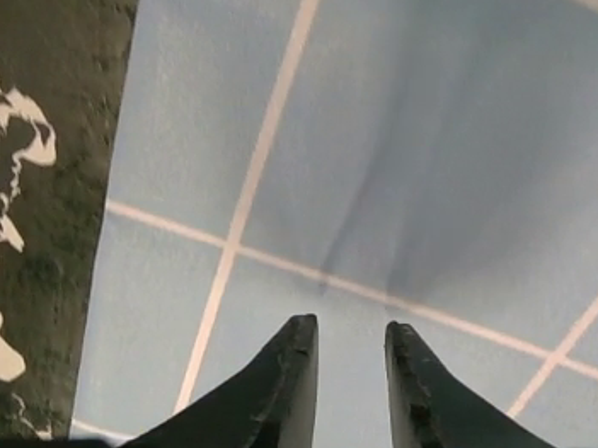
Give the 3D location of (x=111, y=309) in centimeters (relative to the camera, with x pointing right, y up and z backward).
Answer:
(-4.7, -2.2, -17.3)

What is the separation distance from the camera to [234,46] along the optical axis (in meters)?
0.13

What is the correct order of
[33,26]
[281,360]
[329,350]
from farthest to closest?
[329,350] → [33,26] → [281,360]

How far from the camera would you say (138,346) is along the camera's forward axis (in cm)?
18.0

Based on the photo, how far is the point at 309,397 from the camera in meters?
0.11

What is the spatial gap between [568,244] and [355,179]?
0.05 meters

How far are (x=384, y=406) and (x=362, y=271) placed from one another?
0.155 ft

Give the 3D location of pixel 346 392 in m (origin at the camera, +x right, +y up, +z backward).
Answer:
(0.013, -0.046, -0.178)

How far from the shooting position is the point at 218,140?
0.461ft

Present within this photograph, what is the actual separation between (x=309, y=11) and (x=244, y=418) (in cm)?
7.2

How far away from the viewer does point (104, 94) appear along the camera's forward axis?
14.1 cm

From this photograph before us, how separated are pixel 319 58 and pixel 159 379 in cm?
10.5

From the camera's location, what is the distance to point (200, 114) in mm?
138

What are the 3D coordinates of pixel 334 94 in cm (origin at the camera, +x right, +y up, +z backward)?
(0.7, 2.5, -13.0)

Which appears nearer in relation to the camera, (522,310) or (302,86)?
(302,86)

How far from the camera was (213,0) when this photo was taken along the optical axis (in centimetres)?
12.3

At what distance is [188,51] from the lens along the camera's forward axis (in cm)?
13.1

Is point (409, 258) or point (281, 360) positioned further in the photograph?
point (409, 258)

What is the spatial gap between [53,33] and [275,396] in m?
0.09

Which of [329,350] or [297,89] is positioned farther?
[329,350]

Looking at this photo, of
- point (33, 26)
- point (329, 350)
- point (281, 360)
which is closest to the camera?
point (281, 360)

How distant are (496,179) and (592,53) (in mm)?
31

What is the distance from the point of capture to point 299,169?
14.1cm
